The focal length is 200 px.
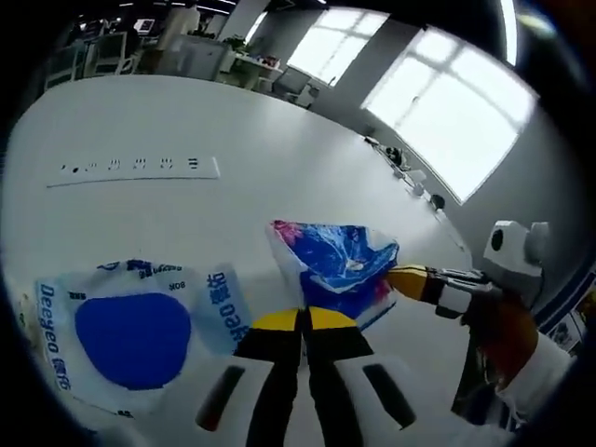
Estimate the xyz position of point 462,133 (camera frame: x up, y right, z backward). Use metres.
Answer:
(0.902, 1.629, -1.369)

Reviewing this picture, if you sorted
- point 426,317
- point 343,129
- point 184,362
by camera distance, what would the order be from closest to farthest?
1. point 184,362
2. point 426,317
3. point 343,129

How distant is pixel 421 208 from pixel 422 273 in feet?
2.689

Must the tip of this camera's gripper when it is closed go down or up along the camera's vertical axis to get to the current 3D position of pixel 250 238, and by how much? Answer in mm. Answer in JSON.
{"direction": "up", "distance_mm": 30}

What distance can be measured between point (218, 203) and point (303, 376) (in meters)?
0.219

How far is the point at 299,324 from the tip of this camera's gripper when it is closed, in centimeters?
2.6

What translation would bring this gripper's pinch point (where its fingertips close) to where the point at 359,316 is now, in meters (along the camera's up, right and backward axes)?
(-0.028, 0.049, -0.020)

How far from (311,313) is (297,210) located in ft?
0.697

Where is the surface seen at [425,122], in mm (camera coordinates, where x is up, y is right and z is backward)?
(1094, 1339, -1665)

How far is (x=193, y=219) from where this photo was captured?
0.197 meters

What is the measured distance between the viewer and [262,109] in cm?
56.8

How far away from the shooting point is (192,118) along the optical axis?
1.079 feet

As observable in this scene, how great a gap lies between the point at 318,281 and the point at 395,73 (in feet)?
9.120

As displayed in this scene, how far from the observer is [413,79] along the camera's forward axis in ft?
5.342

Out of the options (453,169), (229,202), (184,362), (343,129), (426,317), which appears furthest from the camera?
(453,169)

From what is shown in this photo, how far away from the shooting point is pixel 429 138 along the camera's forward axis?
166.8cm

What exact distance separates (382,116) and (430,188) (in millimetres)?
1064

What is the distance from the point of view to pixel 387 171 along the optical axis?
88.8 centimetres

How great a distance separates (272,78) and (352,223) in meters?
2.958

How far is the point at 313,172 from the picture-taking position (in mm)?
425

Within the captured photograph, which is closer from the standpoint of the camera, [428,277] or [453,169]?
[428,277]

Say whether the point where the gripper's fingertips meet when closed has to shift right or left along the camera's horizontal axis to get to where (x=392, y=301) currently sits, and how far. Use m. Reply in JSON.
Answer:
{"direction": "right", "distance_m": 0.097}

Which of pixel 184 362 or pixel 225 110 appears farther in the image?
pixel 225 110

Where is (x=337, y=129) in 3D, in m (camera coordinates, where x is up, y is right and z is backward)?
(0.468, 0.172, -0.919)

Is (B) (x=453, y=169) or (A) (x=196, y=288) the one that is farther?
(B) (x=453, y=169)

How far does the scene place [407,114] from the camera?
5.913 ft

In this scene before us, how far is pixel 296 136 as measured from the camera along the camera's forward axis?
53.3 cm
